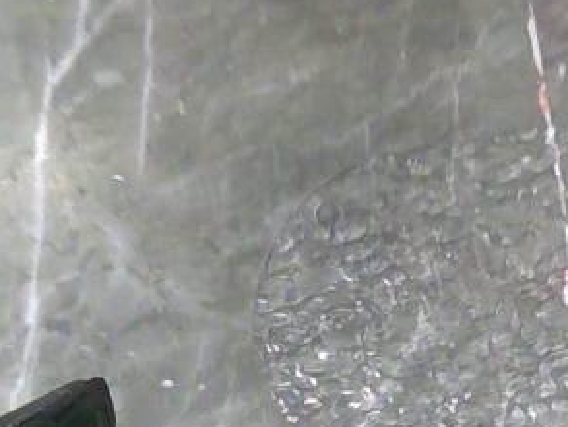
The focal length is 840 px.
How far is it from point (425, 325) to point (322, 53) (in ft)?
0.324

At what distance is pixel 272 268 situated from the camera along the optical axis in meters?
0.282

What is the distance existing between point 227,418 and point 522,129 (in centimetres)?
14.4

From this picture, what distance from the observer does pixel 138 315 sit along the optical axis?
276 millimetres

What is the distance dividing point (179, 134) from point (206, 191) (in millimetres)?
20

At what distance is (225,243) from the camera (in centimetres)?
28.0

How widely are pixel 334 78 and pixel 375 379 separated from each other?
0.339 ft

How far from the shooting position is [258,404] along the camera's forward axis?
0.928ft

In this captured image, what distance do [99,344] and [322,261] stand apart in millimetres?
77

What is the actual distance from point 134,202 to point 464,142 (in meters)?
0.113

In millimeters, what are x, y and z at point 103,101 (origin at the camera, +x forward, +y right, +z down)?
(274, -55, -34)

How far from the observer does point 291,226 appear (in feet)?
0.927

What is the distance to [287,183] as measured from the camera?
28.3 centimetres

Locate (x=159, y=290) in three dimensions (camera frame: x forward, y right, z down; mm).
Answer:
(278, -39, 25)

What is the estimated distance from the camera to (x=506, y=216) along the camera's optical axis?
293 millimetres

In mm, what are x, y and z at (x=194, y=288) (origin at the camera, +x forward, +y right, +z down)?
(279, -28, 25)

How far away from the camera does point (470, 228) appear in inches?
11.48

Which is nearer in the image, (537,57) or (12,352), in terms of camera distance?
(12,352)

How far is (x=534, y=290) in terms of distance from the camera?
29.6 cm

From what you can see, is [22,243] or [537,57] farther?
[537,57]
